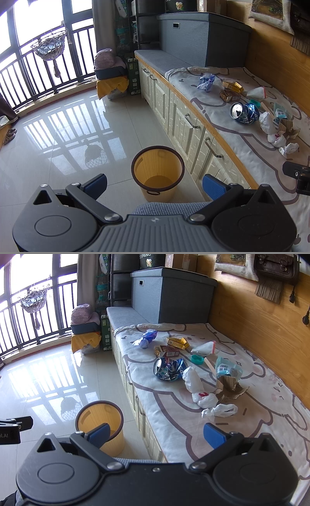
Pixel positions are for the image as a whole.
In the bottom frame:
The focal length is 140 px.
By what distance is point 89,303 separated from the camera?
4.750 feet

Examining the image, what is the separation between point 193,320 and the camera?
31.67 inches

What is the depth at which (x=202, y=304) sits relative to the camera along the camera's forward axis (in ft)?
2.44

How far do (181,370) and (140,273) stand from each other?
2.881 feet

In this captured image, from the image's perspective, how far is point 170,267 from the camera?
72.2cm

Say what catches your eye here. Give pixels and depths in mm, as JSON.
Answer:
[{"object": "crushed blue can", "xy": [169, 369], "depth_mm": 412}, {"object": "blue wrapper", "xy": [146, 337], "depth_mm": 542}, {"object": "cartoon-print sheet", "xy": [174, 428], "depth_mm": 315}, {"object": "crumpled white plastic bag", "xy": [220, 410], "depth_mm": 323}]

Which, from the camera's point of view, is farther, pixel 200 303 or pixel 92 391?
pixel 92 391

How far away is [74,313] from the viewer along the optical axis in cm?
117.3

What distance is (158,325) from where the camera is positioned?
0.73 m

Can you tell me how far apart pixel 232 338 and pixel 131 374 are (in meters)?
0.63

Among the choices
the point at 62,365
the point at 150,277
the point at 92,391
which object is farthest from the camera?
the point at 62,365

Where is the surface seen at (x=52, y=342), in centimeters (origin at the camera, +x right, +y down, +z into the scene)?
(-156.8, -68.6, 164.4)

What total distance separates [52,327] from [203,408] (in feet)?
7.52

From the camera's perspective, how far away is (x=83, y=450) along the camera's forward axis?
6.5 centimetres

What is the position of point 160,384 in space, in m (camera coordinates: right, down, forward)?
(0.008, -0.011, 0.416)

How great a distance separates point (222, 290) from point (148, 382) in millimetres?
742

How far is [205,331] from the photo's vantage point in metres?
0.81

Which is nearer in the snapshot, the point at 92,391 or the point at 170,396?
the point at 170,396
